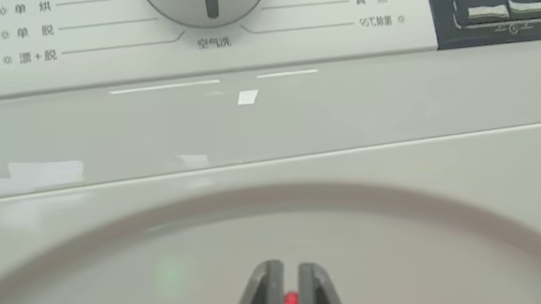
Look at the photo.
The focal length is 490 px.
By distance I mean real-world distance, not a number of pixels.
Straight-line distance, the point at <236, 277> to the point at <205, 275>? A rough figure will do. 13 mm
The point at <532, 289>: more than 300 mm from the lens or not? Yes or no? no
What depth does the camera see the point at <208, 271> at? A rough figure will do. 200 mm
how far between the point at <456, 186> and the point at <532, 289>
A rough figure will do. 65 mm
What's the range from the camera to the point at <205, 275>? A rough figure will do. 200 mm
